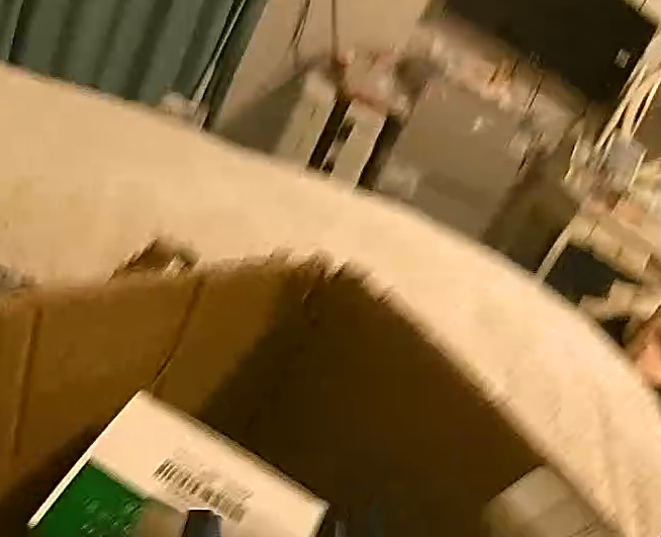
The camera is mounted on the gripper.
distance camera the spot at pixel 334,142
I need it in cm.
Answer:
Approximately 181.0 cm
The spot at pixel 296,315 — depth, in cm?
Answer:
Approximately 29.4 cm
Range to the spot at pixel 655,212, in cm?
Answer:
Approximately 212.1 cm
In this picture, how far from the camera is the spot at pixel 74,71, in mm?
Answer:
Approximately 2080 mm
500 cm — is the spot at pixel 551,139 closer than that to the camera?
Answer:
Yes
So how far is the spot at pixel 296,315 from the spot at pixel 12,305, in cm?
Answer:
Approximately 14.7 cm
